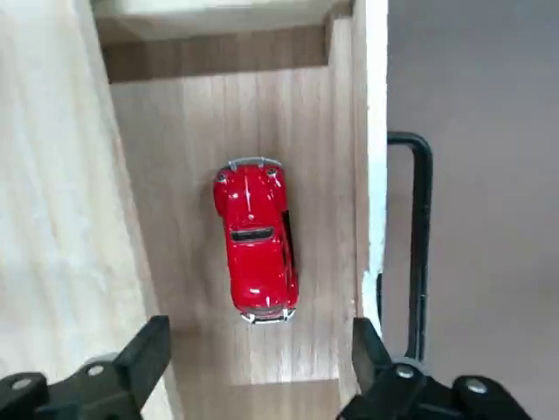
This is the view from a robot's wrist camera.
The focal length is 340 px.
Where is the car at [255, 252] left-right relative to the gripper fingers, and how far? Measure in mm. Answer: 8 mm to the left
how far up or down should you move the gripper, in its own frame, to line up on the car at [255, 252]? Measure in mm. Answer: 21 mm up
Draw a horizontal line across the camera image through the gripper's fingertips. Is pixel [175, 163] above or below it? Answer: above
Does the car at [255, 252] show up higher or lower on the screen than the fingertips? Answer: higher
